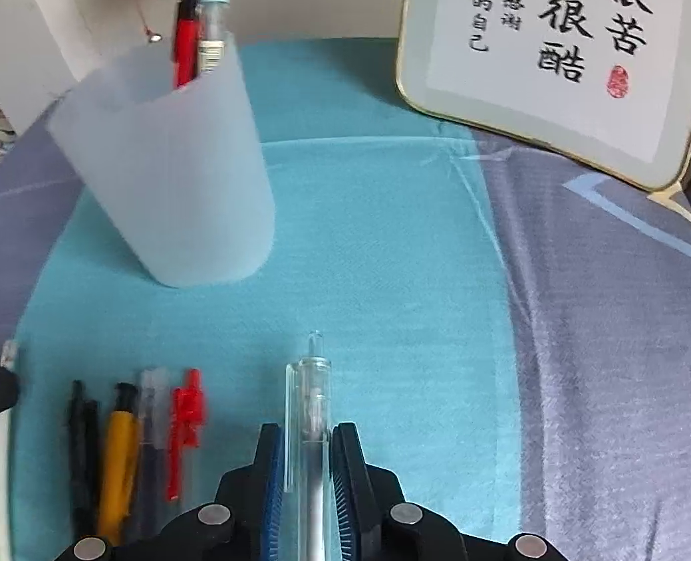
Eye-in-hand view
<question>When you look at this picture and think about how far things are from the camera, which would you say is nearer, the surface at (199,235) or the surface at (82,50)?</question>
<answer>the surface at (199,235)</answer>
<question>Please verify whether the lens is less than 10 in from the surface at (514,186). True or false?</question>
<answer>true</answer>
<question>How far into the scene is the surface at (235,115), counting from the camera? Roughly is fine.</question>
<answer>5 in</answer>
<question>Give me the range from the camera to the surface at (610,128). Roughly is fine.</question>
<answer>8 in</answer>
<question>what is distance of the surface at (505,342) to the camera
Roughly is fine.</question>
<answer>6 in</answer>
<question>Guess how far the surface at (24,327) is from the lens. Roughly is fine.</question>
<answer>7 in</answer>
